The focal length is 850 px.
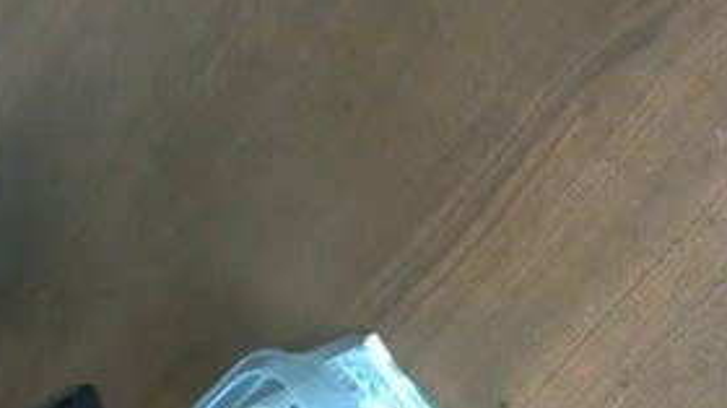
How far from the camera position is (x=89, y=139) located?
525 mm

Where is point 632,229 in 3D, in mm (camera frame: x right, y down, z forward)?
(129, 13, 394)

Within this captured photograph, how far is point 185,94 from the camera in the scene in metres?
0.495

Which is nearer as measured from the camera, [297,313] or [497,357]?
[497,357]

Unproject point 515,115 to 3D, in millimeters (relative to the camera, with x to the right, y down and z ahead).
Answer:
(76, -44, 414)

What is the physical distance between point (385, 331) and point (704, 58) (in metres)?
0.214

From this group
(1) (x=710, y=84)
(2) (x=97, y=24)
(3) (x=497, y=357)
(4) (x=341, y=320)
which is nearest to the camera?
(1) (x=710, y=84)

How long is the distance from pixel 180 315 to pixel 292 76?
15.1 centimetres

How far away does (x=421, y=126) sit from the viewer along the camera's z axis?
0.436 m

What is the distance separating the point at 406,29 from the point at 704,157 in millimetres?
165

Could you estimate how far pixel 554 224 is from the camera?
0.411 metres

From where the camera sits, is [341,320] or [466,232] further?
[341,320]

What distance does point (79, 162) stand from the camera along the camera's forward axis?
530mm

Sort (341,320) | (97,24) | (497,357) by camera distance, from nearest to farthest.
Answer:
(497,357) → (341,320) → (97,24)

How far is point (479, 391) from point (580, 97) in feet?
0.516

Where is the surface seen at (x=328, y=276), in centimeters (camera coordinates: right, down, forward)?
(-1.6, 3.8, 46.6)

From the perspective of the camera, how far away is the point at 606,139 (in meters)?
0.396

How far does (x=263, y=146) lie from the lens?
477 millimetres

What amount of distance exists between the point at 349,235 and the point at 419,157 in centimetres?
5.7

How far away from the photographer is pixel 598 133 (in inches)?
15.65

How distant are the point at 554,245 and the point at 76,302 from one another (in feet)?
0.951

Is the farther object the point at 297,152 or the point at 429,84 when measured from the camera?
the point at 297,152

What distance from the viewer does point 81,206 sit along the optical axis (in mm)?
531
